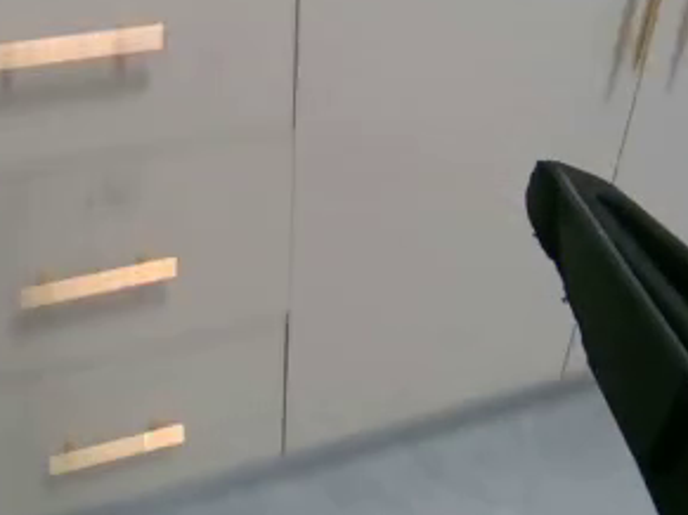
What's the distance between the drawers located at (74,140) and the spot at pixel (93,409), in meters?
Roughly 0.322 m
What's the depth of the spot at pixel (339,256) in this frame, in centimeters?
Roughly 85.8 cm
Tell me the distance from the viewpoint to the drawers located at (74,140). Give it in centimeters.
Roughly 64.5 cm
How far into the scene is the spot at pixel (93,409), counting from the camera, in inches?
Roughly 32.3 in
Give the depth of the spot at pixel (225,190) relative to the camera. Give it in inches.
Roughly 29.3 in
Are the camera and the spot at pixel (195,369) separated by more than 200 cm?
No
